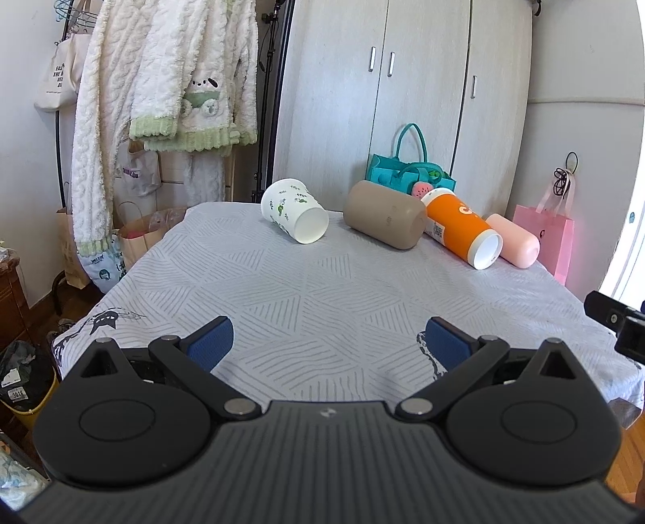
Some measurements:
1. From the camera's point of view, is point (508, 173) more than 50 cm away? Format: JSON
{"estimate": true}
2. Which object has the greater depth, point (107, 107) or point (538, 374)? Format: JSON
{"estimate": "point (107, 107)"}
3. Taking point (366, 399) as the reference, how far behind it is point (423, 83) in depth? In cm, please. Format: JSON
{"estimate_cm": 78.8}
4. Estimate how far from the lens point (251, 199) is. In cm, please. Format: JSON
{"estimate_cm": 134.4}
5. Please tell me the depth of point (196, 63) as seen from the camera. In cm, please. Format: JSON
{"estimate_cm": 59.4}
